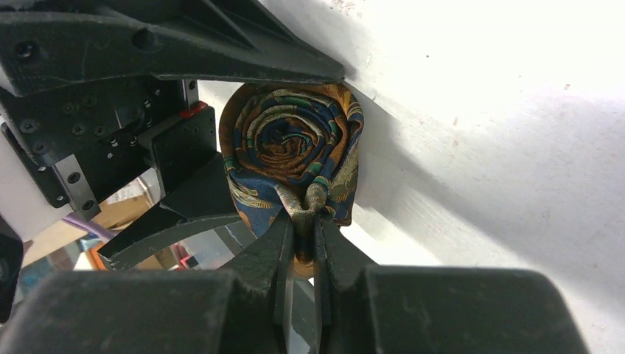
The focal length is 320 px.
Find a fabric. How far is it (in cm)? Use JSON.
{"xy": [292, 127], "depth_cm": 15.0}
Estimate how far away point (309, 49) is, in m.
0.146
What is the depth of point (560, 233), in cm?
11.2
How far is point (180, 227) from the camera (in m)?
0.185
